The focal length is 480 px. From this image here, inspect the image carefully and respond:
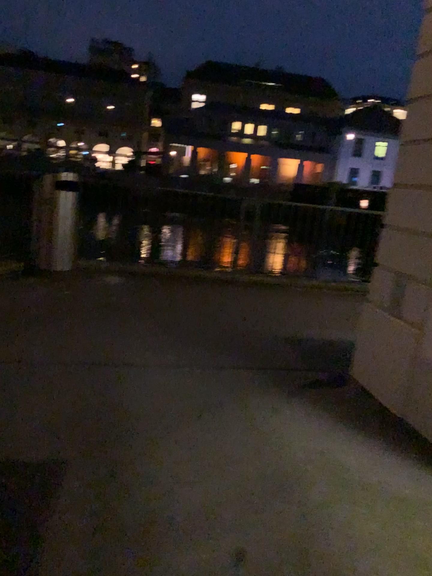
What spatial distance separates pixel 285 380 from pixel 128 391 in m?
1.11

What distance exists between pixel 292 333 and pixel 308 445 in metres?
1.94

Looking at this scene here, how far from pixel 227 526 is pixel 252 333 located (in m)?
2.47

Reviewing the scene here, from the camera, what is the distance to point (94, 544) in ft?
5.63

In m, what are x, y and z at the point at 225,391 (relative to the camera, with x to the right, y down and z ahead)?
(0.06, 0.70, 3.05)

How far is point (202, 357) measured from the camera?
3566mm

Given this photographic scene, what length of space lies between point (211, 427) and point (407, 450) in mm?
1051

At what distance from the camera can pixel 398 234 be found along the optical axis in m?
3.04

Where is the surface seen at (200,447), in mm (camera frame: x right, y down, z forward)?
(-75, 831, 2383)

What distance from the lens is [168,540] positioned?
5.80 ft

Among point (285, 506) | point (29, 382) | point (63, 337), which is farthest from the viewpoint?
point (63, 337)

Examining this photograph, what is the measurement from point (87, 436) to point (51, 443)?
17 cm

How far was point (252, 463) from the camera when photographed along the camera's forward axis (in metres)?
2.29

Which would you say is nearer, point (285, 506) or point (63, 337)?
point (285, 506)

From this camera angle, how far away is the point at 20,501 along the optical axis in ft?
6.33

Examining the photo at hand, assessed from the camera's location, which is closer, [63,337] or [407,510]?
[407,510]

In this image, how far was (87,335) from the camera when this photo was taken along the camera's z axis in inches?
148

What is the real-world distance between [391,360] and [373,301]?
1.36 feet

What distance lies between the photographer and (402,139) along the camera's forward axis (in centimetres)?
305

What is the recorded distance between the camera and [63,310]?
170 inches

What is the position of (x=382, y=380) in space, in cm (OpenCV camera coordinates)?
(109, 64, 312)

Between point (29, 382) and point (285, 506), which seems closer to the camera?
point (285, 506)

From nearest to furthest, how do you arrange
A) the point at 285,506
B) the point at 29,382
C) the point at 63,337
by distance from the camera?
the point at 285,506
the point at 29,382
the point at 63,337
